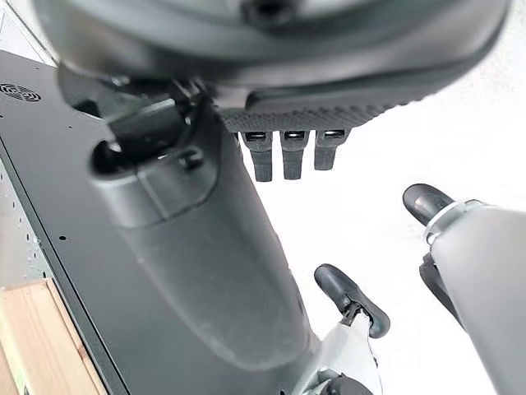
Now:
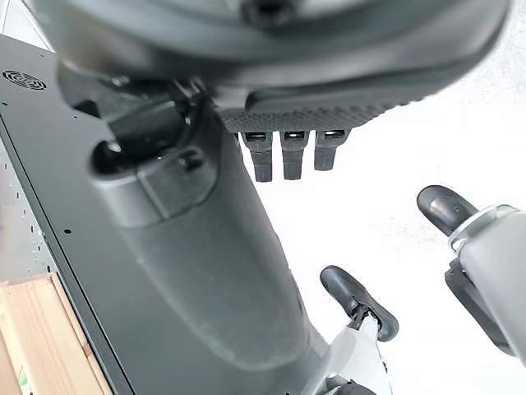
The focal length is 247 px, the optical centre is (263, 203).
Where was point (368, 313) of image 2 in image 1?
[360, 311]
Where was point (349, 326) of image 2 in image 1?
[341, 322]
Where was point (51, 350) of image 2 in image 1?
[47, 353]
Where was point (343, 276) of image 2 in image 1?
[337, 274]
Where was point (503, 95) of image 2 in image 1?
[481, 95]
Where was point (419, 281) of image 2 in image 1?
[408, 278]
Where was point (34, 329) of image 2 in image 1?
[31, 333]
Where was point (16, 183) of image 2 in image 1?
[12, 193]
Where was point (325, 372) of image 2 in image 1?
[317, 366]
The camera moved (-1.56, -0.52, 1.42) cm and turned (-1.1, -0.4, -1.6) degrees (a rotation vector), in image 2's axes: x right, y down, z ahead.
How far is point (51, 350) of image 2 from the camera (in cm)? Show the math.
Match in image 1: (47, 353)
Lens distortion: small
Without the rotation = (47, 353) rotated by (1.1, 0.4, 1.6) degrees = (48, 340)
Shift in y = 340 - 350 = -10 px
Pixels from centre = 340 - 203 = 137 px
Depth = (focal length · move down - pixels from centre · move ahead) / shift = (247 · (-0.52) - 137 · 1.42) / (-10) = (-128.44 - 194.54) / (-10) = -322.98 / (-10) = 32.3 cm
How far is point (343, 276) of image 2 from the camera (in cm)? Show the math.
Match in image 1: (337, 274)
Lens distortion: small
Without the rotation = (337, 274) rotated by (1.1, 0.4, 1.6) degrees = (337, 271)
Shift in x = 337 - 343 = -6 px, too small to triangulate
Depth by eye ≈ 58.3 cm
